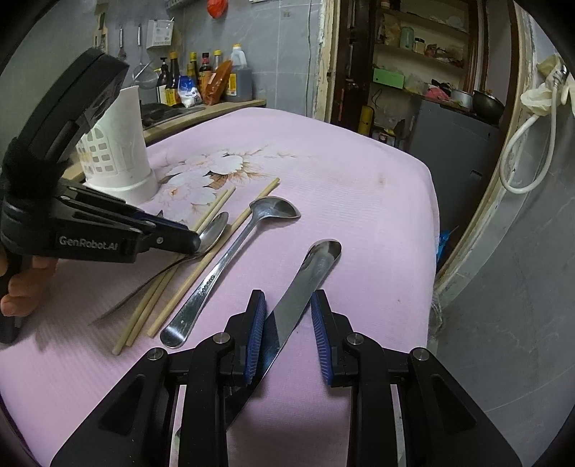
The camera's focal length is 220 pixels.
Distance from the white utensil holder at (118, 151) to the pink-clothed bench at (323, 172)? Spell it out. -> twenty-four centimetres
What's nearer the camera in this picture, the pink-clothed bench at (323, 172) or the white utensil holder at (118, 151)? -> the white utensil holder
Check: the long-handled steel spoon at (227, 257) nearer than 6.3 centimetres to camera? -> no
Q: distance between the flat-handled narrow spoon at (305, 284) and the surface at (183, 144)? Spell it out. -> thirty-five centimetres
